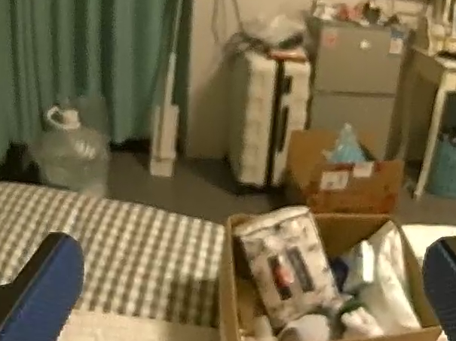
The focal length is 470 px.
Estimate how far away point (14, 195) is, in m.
0.650
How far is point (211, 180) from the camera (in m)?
2.146
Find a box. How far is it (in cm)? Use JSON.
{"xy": [326, 187], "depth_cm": 167.6}
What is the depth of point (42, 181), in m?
1.643
